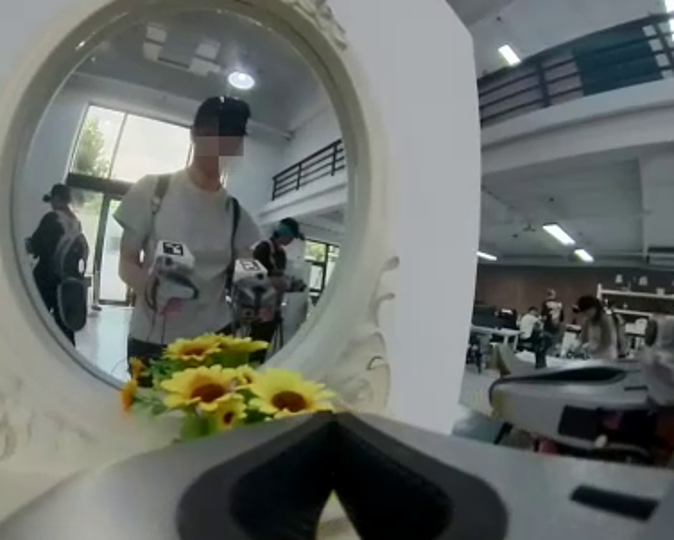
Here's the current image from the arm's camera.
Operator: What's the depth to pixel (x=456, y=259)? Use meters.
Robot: 0.597 meters
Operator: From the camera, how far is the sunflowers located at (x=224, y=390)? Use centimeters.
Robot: 25.1 centimeters
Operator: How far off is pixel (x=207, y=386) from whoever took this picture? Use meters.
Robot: 0.253 meters
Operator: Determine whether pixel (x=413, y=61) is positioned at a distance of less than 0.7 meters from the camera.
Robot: yes
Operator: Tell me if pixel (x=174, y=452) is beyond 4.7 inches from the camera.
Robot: no
